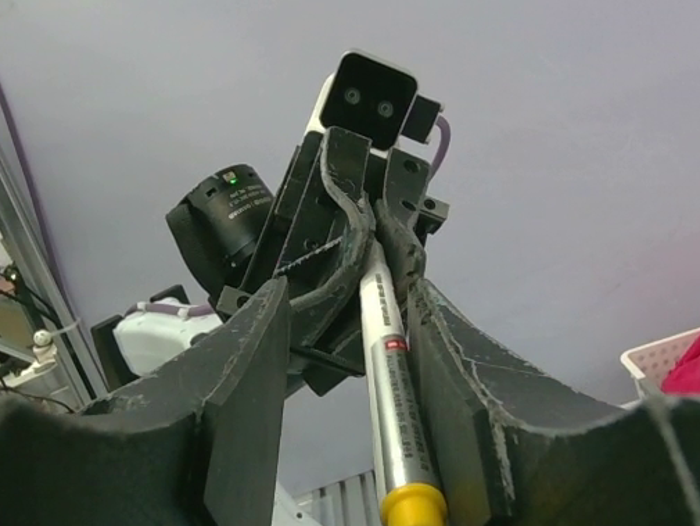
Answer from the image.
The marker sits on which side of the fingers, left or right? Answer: right
